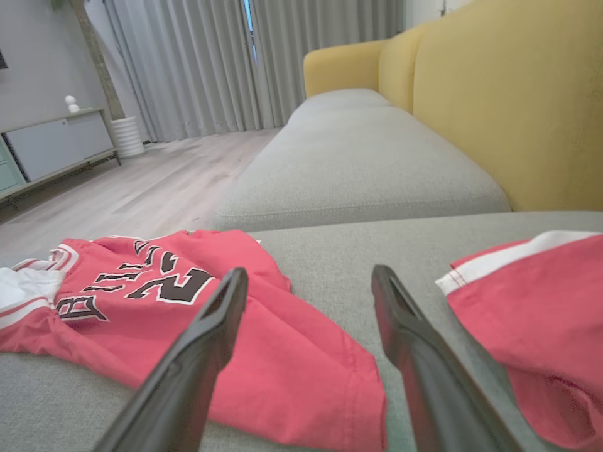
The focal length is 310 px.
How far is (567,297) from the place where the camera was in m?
0.170

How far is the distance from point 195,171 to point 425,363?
2.418m

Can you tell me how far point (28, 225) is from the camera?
1.748m

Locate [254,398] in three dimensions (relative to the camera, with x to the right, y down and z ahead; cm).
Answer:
(-2.7, 9.7, 16.7)

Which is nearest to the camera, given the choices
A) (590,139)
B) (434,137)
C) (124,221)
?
(590,139)

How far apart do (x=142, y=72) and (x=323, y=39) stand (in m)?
1.976

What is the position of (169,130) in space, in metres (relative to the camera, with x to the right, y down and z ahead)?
(-1.546, -1.115, 3.725)

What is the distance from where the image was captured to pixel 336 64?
8.228 ft

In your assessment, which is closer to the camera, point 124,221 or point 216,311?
point 216,311

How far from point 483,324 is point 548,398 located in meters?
0.047

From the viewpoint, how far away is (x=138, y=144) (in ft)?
10.209

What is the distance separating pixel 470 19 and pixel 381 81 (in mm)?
1562

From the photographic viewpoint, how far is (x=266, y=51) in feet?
10.803

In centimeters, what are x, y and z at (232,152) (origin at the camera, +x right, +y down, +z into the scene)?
(-57.4, -60.7, 265.2)

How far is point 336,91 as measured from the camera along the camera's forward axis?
238.2 centimetres

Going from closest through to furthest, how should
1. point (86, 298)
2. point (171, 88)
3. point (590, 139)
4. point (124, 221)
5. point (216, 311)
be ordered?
point (216, 311)
point (86, 298)
point (590, 139)
point (124, 221)
point (171, 88)

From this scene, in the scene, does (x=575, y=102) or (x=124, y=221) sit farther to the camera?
(x=124, y=221)

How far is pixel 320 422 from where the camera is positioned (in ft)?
0.478

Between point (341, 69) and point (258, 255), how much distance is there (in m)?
2.582

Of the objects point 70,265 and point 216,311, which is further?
point 70,265

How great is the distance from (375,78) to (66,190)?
250.2cm

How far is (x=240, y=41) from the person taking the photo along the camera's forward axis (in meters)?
3.283

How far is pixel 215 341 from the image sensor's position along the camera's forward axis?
0.078 metres
